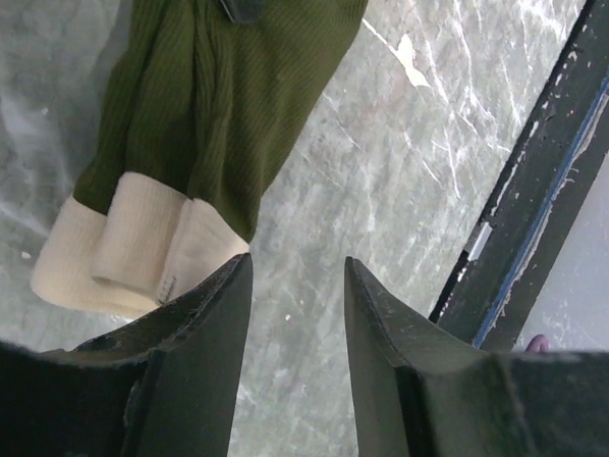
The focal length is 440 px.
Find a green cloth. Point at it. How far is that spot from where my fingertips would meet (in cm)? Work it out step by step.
Where the fingertips would meet: pixel (297, 266), depth ≈ 14.9 cm
Green cloth: pixel (216, 85), depth ≈ 16.4 cm
Forward = object depth - fingertip depth = 16.4 - 14.9 = 1.5 cm
Right of the fingertips ≈ -3.1 cm
Down from the fingertips ≈ -6.6 cm
Total distance = √(forward² + right² + down²) = √(1.5² + (-3.1)² + (-6.6)²) = 7.4 cm
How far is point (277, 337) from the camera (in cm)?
23.7
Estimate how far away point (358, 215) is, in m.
0.246
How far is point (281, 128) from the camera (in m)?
0.186
